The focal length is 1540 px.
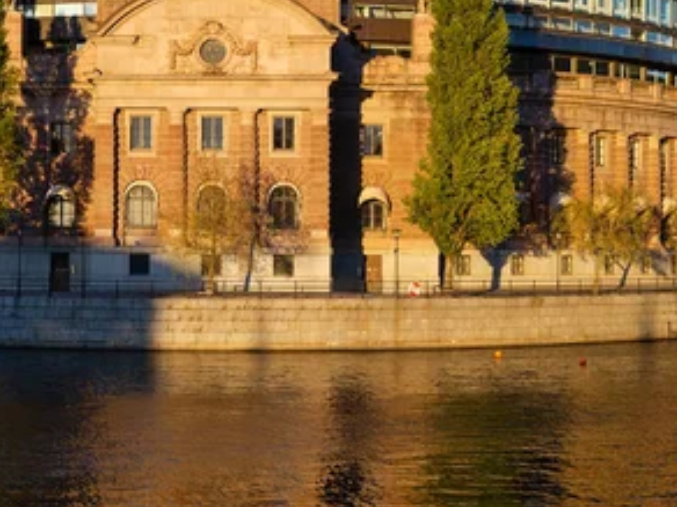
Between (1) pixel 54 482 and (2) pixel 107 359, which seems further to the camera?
(2) pixel 107 359

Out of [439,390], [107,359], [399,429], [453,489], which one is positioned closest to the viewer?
[453,489]

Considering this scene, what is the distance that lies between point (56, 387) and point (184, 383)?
208 inches

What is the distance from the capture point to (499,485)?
4049 cm

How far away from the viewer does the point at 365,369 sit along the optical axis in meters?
69.0

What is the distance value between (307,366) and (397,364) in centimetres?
424

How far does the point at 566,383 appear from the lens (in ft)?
211

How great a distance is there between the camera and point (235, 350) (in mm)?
75451

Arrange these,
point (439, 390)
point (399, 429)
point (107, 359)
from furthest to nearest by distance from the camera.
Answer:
point (107, 359)
point (439, 390)
point (399, 429)

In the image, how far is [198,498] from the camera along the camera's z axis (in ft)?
126

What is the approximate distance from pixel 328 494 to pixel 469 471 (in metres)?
5.23

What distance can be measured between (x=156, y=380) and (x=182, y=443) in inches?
667

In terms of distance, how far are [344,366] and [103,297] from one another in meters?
14.2

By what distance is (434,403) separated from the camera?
56791mm

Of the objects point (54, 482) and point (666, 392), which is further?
point (666, 392)

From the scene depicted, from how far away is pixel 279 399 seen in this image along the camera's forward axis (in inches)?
2282

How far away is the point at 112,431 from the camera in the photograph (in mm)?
49556

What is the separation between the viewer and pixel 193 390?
60.4 m

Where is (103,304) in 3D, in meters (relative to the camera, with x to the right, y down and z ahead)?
(-11.66, 2.54, 75.70)

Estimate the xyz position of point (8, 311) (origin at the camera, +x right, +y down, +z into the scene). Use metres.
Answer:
(-16.73, 2.94, 77.06)

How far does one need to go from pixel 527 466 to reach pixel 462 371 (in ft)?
80.9

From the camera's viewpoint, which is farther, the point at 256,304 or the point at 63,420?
the point at 256,304

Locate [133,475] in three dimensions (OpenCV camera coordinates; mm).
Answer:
(-5563, 6045, 41467)
